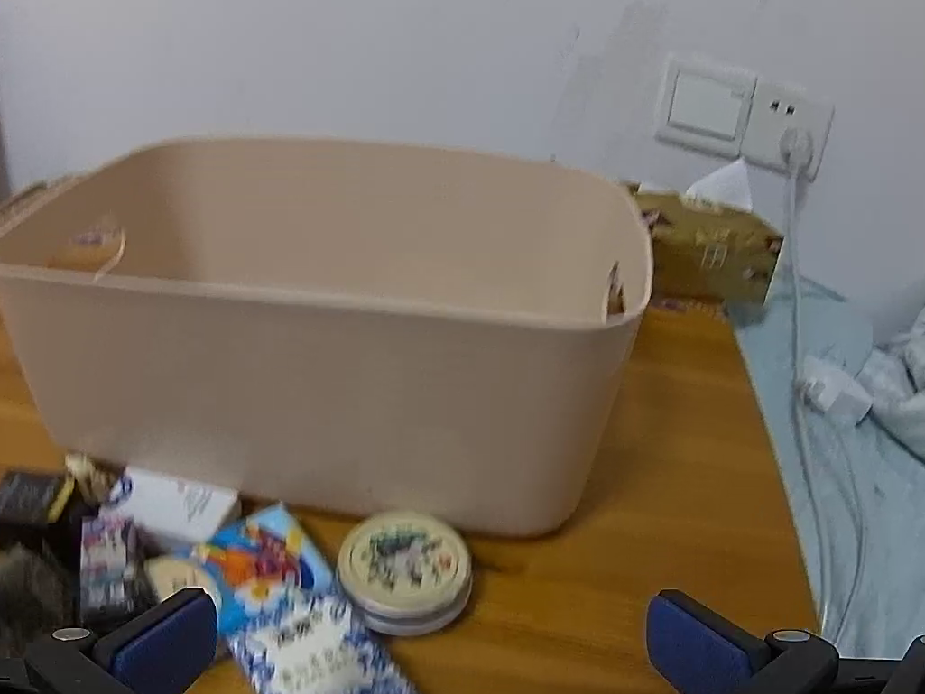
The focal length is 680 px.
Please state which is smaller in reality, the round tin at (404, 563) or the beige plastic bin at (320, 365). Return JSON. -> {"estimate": "round tin"}
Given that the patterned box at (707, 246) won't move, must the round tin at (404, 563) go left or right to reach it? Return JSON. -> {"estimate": "right"}
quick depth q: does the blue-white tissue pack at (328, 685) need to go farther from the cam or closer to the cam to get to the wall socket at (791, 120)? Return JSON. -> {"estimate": "farther"}
